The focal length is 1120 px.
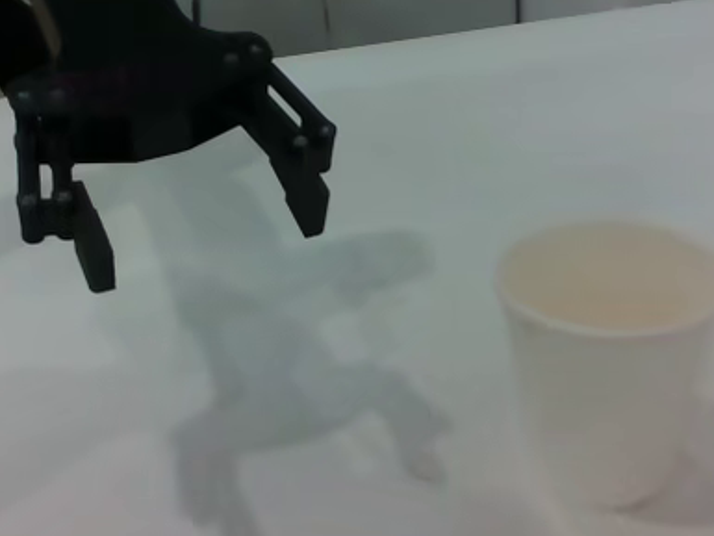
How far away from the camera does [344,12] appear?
5.805 feet

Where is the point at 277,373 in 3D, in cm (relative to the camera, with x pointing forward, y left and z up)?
(48.3, 3.4, -4.5)

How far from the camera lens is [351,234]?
0.577 m

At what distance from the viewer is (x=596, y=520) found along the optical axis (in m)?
0.402

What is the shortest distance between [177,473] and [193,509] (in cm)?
2.1

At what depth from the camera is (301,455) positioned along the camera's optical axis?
0.439 metres

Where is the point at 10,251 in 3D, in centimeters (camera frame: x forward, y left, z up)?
(58.5, 18.1, 0.9)

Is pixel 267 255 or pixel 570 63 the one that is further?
pixel 570 63

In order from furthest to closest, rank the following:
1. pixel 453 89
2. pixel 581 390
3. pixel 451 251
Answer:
pixel 453 89, pixel 451 251, pixel 581 390

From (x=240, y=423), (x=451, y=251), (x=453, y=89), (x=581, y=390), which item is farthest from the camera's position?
(x=453, y=89)

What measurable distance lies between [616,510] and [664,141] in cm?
29.5

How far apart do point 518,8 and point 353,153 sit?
119.3 cm

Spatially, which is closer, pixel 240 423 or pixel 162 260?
pixel 240 423

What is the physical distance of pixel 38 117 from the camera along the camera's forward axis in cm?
39.0

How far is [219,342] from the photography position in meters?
0.505

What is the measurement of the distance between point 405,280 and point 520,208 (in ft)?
0.291

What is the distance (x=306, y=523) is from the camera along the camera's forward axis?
1.339 feet

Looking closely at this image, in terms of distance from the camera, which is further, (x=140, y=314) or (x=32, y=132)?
(x=140, y=314)

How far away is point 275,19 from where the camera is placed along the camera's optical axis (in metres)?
1.771

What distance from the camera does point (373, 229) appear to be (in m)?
0.581

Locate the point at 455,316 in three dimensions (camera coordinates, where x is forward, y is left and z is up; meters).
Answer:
(0.511, -0.044, -0.022)

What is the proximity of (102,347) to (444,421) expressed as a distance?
0.530 feet

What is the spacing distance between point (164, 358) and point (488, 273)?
15.8cm
